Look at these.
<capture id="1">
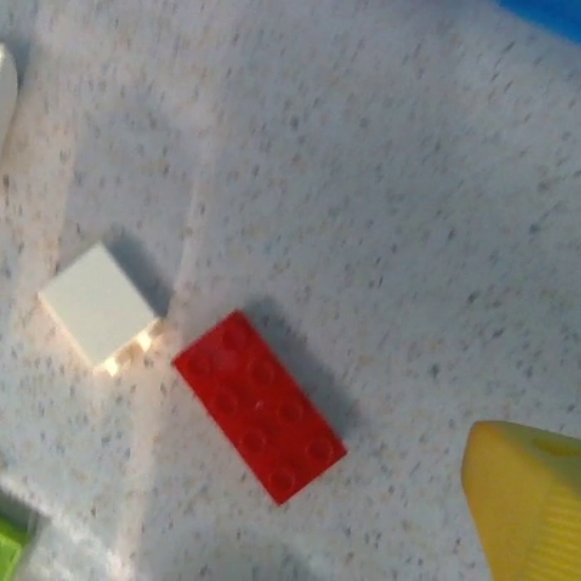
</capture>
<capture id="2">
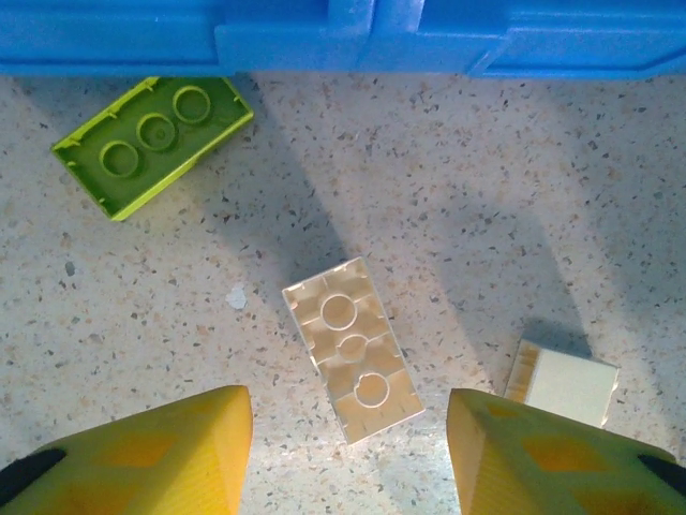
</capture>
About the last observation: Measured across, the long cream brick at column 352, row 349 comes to 3.1 centimeters.
